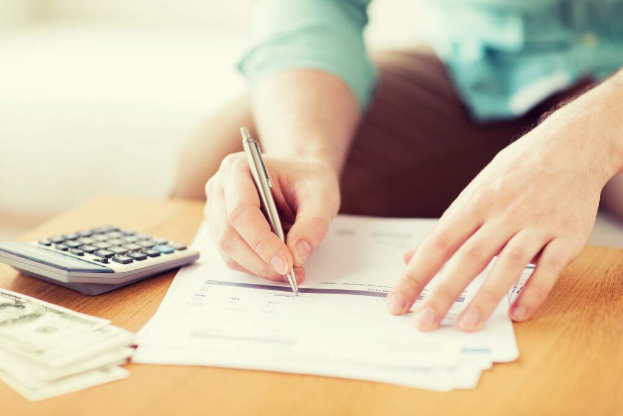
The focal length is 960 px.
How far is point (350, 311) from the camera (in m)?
0.67
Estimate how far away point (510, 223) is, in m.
0.67
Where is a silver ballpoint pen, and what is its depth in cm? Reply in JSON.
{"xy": [264, 192], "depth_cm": 71.8}
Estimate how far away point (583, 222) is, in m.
0.68
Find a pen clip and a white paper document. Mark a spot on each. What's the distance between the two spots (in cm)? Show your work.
Pen clip: at (262, 162), depth: about 72.7 cm
White paper document: at (322, 315), depth: about 66.6 cm
Offset in the image plane: about 11.7 cm
Depth offset = 72.7 - 66.6 = 6.1 cm
Straight-line distance = sqrt(offset in the image plane^2 + depth offset^2) = sqrt(11.7^2 + 6.1^2) = 13.2 cm
